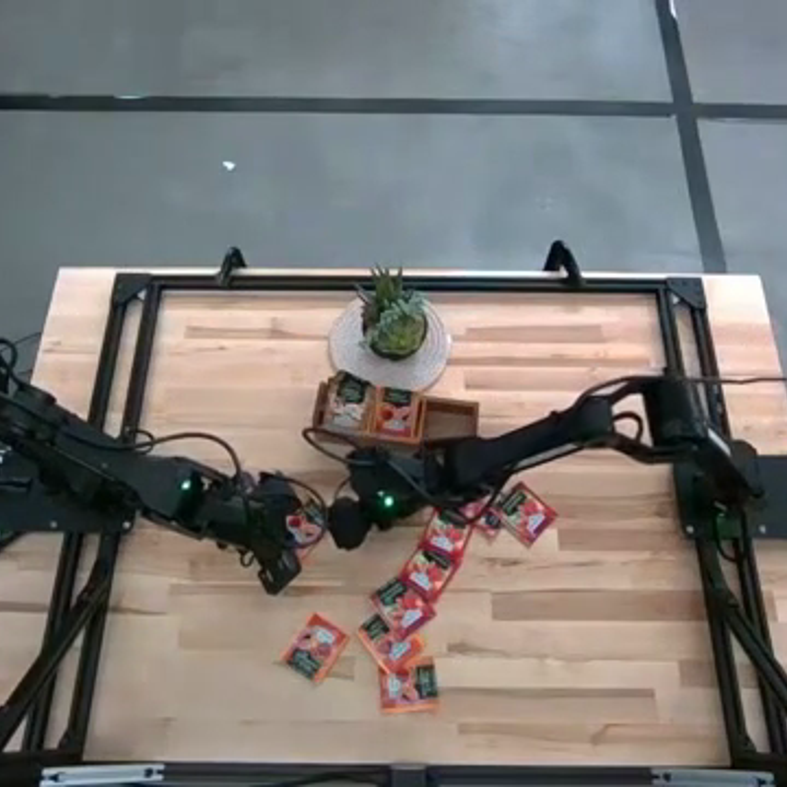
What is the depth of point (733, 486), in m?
0.89
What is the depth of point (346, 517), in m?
0.90
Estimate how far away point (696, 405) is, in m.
0.72
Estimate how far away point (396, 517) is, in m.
0.93
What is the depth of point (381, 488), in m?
0.83
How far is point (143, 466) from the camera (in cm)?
77.5
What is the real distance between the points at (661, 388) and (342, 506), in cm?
41.5
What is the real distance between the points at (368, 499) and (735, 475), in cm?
47.1
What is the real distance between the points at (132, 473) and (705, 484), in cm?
71.1
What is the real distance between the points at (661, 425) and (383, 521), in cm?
38.8
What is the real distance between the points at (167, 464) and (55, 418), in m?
0.14
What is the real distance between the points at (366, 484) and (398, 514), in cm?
9.8
